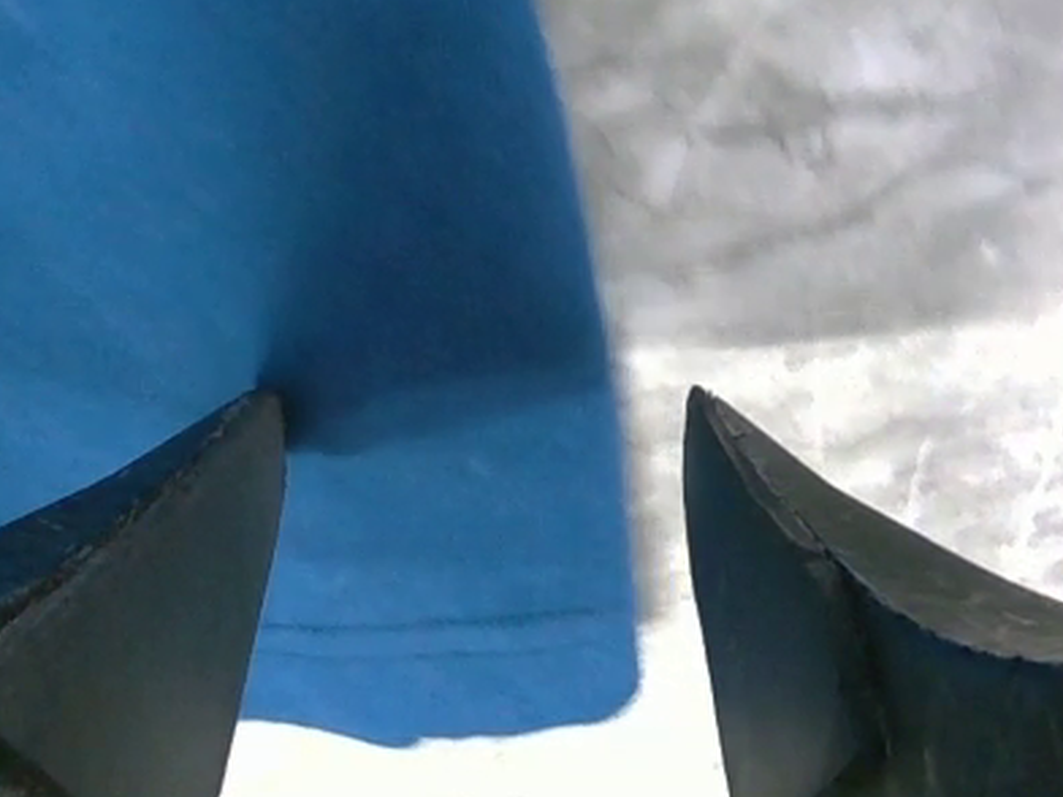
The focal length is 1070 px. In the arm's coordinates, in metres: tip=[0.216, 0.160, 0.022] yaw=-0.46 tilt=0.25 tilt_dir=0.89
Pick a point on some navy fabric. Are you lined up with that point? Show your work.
Navy fabric: pixel (90, 74)
Where the gripper would land: (478, 364)
Error right in the picture ≈ -0.045 m
Error up in the picture ≈ 0.049 m
Picture right, in the arm's axes = (cos(yaw), sin(yaw)) = (cos(-0.46), sin(-0.46)) = (0.896, -0.444)
Picture up, in the arm's axes = (-sin(yaw), cos(yaw)) = (0.444, 0.896)
Move = error right × picture right + error up × picture up = -0.045 × (0.896, -0.444) + 0.049 × (0.444, 0.896) = (-0.019, 0.064) m
Target = tip + move = (0.216, 0.160) + (-0.019, 0.064) = (0.197, 0.224) m
Distance to move = √((-0.019)² + 0.064²) = 0.067 m
Lined up (within 0.02 m)? 0.067 ≥ 0.02, so no
